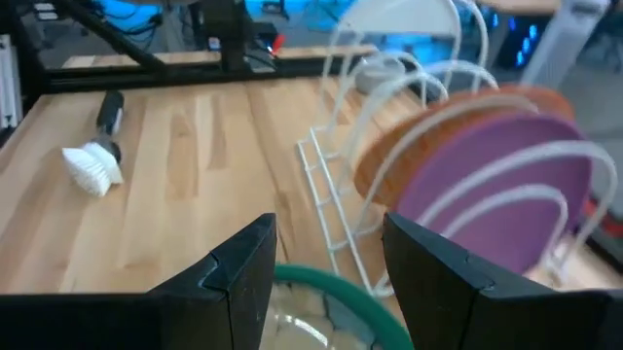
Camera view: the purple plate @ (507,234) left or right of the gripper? From what I can see, right.
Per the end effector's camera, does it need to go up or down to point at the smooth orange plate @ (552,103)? The gripper should go up.
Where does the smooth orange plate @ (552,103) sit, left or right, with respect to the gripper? Right, I think.
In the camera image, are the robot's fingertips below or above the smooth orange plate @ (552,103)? In the camera image, the robot's fingertips are below the smooth orange plate @ (552,103).
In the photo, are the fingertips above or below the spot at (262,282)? In the photo, the fingertips are above the spot at (262,282).
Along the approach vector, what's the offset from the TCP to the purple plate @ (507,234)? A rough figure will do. 15 centimetres.
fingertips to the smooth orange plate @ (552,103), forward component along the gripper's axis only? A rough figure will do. Approx. 17 centimetres.
